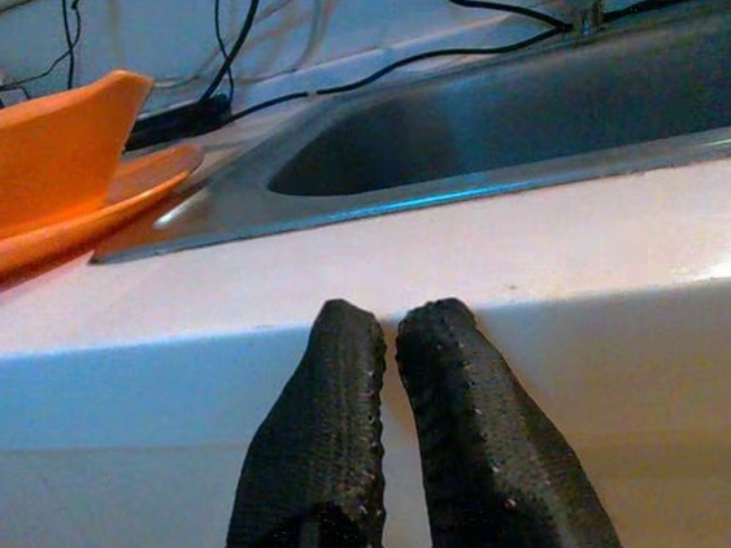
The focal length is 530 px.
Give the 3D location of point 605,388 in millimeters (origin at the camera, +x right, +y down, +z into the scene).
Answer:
(50, 24, 110)

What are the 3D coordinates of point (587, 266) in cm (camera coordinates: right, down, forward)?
(4.8, -0.2, 11.6)

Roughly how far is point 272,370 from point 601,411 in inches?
3.00

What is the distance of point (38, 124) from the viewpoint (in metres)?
0.21

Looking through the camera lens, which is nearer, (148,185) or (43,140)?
(43,140)

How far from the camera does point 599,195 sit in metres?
0.15

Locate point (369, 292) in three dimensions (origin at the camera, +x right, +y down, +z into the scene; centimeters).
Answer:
(0.1, 0.5, 13.2)

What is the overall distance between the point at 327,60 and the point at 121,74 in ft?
1.31

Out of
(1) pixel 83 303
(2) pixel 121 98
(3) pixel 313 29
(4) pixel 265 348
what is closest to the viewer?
(4) pixel 265 348

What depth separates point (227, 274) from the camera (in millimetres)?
168

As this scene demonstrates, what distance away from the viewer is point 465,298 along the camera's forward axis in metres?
0.12

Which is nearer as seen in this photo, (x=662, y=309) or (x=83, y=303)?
(x=662, y=309)

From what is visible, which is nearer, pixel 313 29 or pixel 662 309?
pixel 662 309

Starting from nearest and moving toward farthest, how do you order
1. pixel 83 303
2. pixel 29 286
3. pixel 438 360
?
pixel 438 360
pixel 83 303
pixel 29 286

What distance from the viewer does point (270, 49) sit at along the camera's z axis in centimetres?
59.7

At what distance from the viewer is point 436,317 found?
93 millimetres

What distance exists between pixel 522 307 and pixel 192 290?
0.10m

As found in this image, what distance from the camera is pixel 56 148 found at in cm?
22.3

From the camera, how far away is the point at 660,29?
1.463 ft

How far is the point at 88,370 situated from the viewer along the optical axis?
0.483ft

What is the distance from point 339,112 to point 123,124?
0.26 metres

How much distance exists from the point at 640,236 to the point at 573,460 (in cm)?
7.4

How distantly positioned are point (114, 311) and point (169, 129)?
0.48 m
